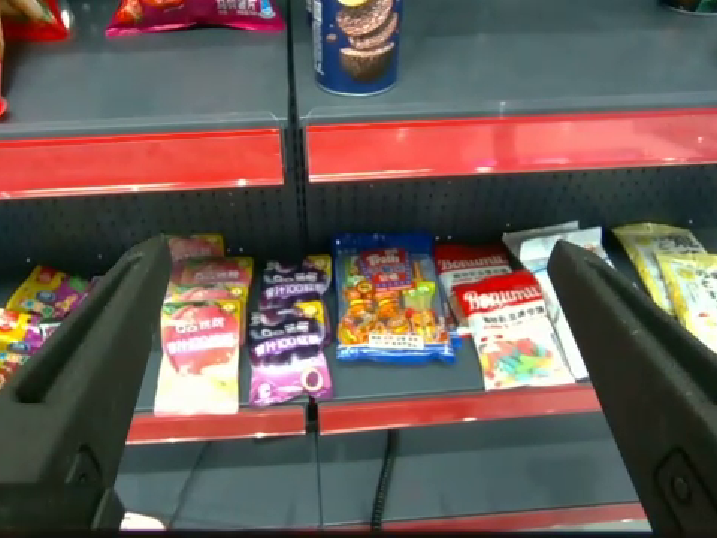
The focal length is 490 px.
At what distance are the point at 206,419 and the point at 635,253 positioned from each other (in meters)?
0.733

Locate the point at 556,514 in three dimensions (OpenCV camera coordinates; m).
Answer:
(0.386, 0.480, 0.973)

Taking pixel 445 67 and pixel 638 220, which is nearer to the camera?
pixel 445 67

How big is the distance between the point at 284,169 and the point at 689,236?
813 millimetres

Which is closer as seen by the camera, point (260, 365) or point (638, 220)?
point (260, 365)

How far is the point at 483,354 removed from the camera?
0.698 meters

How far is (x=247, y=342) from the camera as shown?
70.2 cm

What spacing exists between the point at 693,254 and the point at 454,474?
59.2 cm

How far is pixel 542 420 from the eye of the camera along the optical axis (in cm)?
109.6

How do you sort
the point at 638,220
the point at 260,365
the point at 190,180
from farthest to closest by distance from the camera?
the point at 638,220 > the point at 260,365 > the point at 190,180

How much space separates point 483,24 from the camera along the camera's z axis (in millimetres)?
490

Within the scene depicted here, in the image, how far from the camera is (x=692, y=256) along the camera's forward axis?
850 mm

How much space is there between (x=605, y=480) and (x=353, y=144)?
99.0cm

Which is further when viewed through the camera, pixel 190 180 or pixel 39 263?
pixel 39 263

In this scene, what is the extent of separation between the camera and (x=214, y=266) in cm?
78.2

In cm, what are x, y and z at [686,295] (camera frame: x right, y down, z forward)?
(50.3, 4.0, 78.3)

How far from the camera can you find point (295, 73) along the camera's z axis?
40.9 centimetres

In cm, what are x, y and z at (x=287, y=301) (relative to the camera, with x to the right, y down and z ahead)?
(-10.7, 4.9, 74.5)

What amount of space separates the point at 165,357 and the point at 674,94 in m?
0.634

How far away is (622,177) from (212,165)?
74.4cm

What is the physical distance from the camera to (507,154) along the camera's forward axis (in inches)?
14.72

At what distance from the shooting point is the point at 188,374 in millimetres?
651

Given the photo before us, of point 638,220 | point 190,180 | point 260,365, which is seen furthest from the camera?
point 638,220
